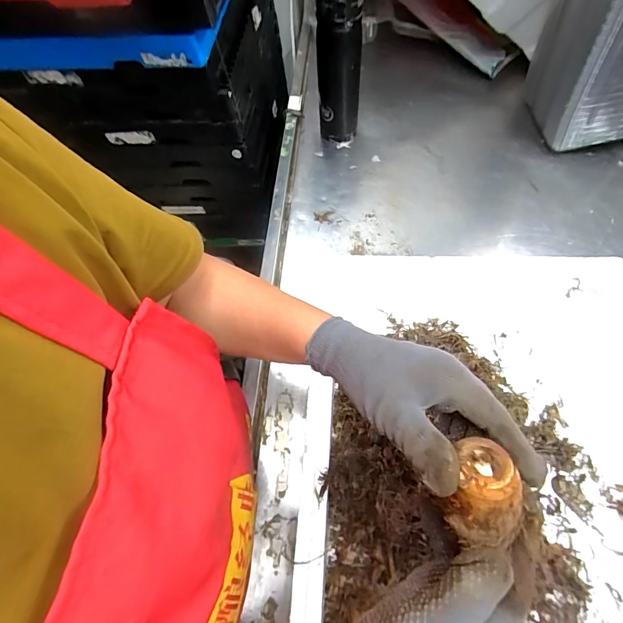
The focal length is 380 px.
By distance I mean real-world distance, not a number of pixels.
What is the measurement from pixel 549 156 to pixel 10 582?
76.8 cm

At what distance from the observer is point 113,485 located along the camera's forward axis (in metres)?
0.17

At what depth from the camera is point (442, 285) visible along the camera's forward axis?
1.513 ft

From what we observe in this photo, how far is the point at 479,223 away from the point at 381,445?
373 mm

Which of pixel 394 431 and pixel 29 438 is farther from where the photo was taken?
pixel 394 431

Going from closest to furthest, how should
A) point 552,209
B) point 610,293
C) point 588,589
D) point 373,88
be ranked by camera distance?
point 588,589 → point 610,293 → point 552,209 → point 373,88

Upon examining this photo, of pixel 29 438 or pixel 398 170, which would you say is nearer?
pixel 29 438

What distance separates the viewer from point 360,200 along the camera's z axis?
0.60 meters

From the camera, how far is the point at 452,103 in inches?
29.48

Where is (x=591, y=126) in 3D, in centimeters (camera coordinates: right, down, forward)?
(43.7, -28.8, 54.6)

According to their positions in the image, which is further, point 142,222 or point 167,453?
point 142,222

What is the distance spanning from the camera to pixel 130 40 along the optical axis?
0.45 m

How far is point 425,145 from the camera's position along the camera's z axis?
65.7cm

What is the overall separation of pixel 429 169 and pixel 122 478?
0.61 m

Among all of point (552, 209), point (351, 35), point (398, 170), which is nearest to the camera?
point (351, 35)

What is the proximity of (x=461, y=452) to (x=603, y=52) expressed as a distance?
1.824 feet

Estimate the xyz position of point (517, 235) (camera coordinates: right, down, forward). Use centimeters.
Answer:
(30.9, -11.4, 54.6)

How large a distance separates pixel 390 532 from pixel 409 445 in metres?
0.17

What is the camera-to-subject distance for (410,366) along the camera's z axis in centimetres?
26.4

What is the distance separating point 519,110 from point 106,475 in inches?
34.46

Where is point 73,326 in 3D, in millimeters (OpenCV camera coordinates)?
(-102, 6, 177)

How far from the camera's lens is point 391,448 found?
37.5 cm

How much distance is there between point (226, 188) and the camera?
0.65m
